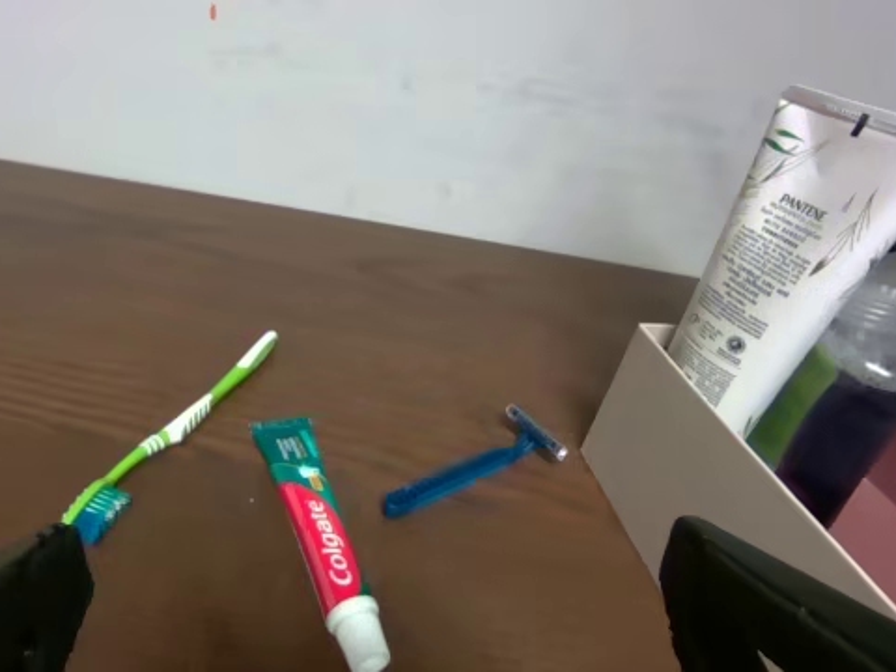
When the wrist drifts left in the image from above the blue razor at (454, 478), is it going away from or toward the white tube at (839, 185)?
away from
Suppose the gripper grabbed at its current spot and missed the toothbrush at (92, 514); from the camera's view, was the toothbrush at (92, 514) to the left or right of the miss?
left
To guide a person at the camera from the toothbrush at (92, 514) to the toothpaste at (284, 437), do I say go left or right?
right
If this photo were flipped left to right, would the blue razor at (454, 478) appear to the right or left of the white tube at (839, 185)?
right
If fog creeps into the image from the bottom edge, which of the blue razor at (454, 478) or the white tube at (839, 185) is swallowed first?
the blue razor
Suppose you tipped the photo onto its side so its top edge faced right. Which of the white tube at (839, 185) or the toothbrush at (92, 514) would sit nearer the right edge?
the white tube
